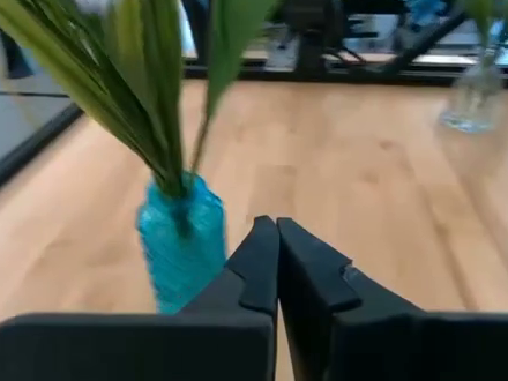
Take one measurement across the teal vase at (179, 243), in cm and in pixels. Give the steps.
Real span ≈ 5.1 cm
Opposite edges: (143, 252), (224, 232)
Span in the image = sqrt((224 - 143)^2 + (252 - 232)^2) = 83 px
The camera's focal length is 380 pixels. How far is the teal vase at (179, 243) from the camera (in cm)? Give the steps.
Depth = focal length * real span / span in the image = 380 * 5.1 / 83 = 23.3 cm
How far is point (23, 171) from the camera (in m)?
0.49
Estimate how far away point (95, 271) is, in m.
0.34
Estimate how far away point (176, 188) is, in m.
0.21
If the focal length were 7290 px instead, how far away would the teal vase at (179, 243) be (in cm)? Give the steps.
Depth = focal length * real span / span in the image = 7290 * 5.1 / 83 = 447.9 cm
